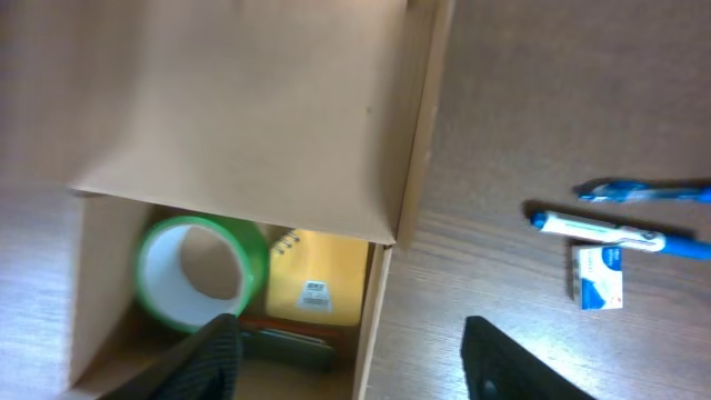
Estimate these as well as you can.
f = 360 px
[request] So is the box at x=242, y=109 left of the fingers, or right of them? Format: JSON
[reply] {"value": "left"}
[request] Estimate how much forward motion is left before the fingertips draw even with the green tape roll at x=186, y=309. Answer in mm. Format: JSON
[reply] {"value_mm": 151}
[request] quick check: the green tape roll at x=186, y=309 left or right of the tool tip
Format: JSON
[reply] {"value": "left"}
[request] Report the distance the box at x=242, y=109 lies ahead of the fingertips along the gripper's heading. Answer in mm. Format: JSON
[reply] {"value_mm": 133}
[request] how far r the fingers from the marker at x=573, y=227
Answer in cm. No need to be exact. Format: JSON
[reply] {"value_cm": 25}
